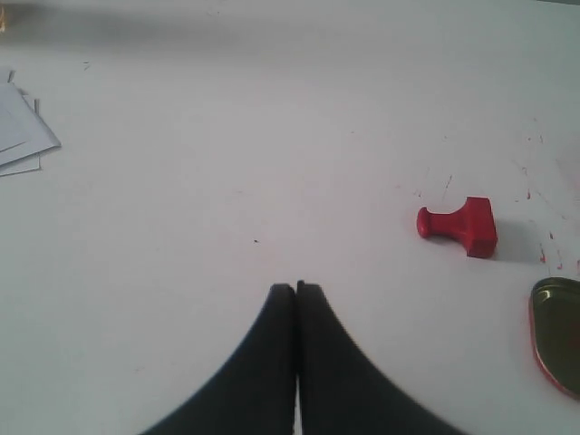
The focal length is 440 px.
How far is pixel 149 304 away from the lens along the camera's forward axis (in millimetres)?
280

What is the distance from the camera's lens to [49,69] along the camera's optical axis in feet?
1.48

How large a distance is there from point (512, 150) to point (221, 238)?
11.15 inches

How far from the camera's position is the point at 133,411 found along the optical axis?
23.6 centimetres

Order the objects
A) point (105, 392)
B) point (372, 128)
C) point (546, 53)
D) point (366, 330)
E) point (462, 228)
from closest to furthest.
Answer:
point (105, 392)
point (366, 330)
point (462, 228)
point (372, 128)
point (546, 53)

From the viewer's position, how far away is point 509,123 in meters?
0.45

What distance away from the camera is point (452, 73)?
508 millimetres

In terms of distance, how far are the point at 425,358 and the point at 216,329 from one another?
12.7 centimetres

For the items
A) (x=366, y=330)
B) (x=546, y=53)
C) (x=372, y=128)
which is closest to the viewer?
(x=366, y=330)

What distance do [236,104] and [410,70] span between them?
8.26 inches

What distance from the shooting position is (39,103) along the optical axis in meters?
0.41

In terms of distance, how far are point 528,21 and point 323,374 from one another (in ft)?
2.25

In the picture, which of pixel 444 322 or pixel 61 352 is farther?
pixel 444 322

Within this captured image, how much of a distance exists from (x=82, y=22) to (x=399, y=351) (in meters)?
0.49

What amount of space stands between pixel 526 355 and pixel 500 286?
4.9 centimetres

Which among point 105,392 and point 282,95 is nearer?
point 105,392

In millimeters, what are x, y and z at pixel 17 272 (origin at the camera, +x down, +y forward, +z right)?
(48, 288, -173)

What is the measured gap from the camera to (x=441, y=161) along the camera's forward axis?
39.9 centimetres

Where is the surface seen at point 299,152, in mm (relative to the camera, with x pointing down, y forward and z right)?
(-40, 393, 10)

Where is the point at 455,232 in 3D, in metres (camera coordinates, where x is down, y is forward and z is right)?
(0.026, 0.327, 0.122)

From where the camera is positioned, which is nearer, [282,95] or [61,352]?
[61,352]

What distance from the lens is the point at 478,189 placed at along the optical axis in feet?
1.24

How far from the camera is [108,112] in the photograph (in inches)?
16.11
